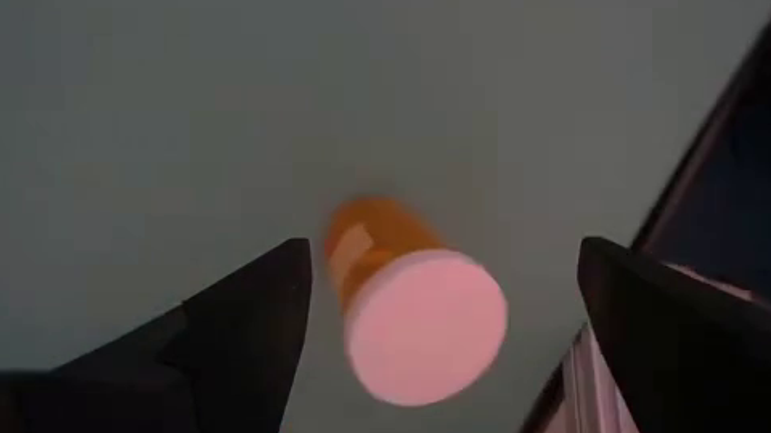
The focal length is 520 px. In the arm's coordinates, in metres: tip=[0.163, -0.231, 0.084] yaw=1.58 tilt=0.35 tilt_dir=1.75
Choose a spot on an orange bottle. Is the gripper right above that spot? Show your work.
Orange bottle: pixel (403, 305)
Spot straight below the gripper: (338, 154)
Offset right in the picture ≈ 0.001 m
Offset up in the picture ≈ -0.027 m
Picture right, in the arm's axes = (cos(yaw), sin(yaw)) = (cos(1.58), sin(1.58)) = (-0.009, 1.000)
Picture up, in the arm's axes = (-sin(yaw), cos(yaw)) = (-1.000, -0.009)
Move = offset right · picture right + offset up · picture up = 0.001 · (-0.009, 1.000) + (-0.027) · (-1.000, -0.009) = (0.027, 0.001) m
Target = tip + move = (0.163, -0.231) + (0.027, 0.001) = (0.190, -0.230) m
Distance to move = √(0.027² + 0.001²) = 0.027 m
Lined up (within 0.02 m)? 0.027 ≥ 0.02, so no
